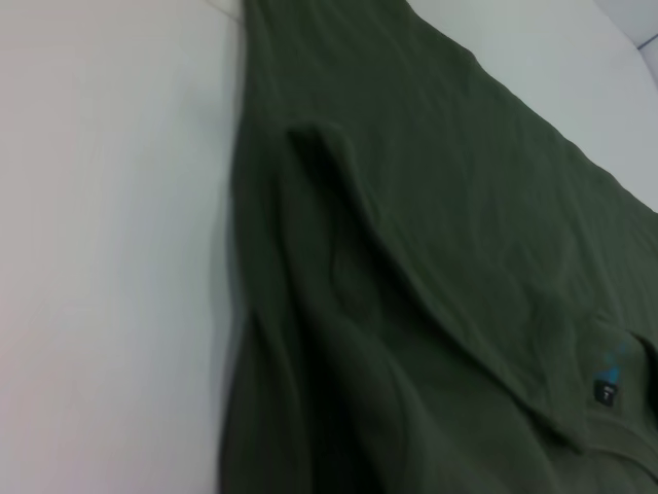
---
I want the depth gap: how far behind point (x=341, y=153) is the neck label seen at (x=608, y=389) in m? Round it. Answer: 0.09
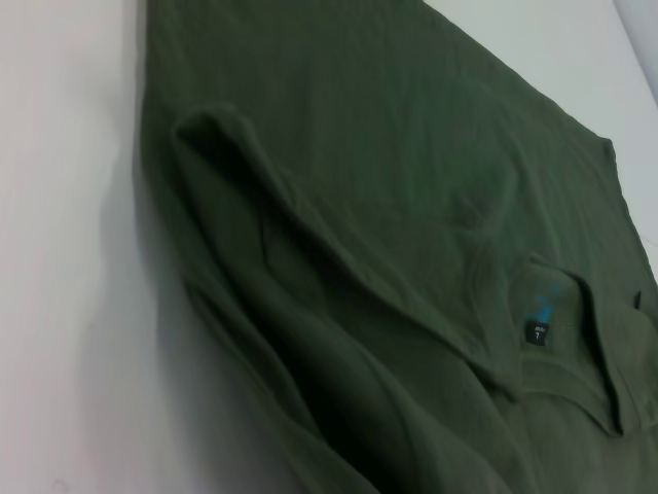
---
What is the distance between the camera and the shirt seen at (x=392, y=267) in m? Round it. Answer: 0.30
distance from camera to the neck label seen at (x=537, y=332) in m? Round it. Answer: 0.37
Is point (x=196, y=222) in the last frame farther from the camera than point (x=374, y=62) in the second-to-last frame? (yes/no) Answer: no
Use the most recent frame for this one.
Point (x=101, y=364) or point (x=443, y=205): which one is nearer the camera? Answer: point (x=101, y=364)
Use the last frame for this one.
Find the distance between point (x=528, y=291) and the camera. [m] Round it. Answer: 0.39
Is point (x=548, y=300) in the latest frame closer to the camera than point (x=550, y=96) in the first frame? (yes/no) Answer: yes
